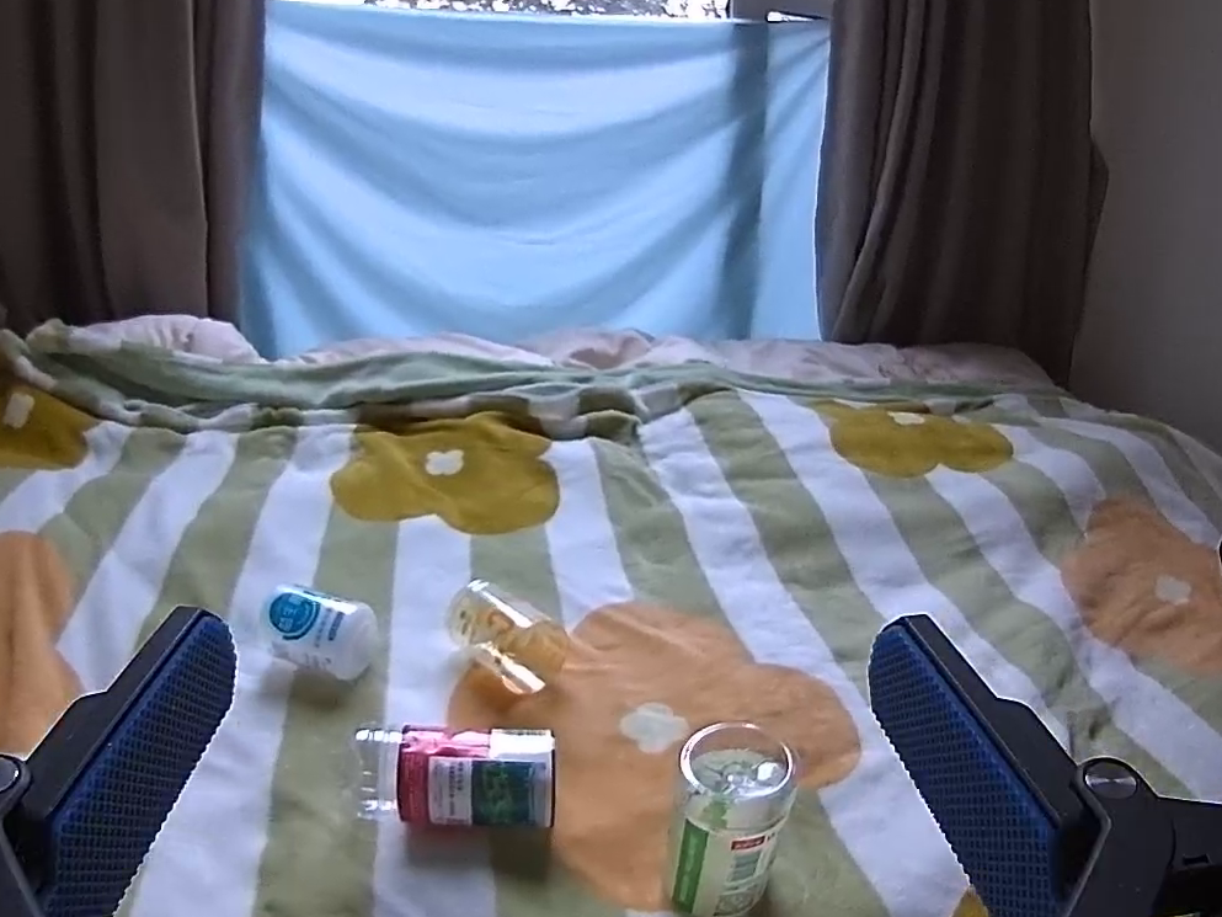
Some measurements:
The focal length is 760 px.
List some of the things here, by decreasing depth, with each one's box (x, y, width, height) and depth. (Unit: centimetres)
1. light blue cloth: [242, 0, 586, 357]; 131.0 cm
2. white pillow: [75, 314, 191, 50]; 96.3 cm
3. orange transparent bottle: [445, 580, 125, 115]; 52.4 cm
4. white blue bottle: [260, 585, 119, 96]; 50.8 cm

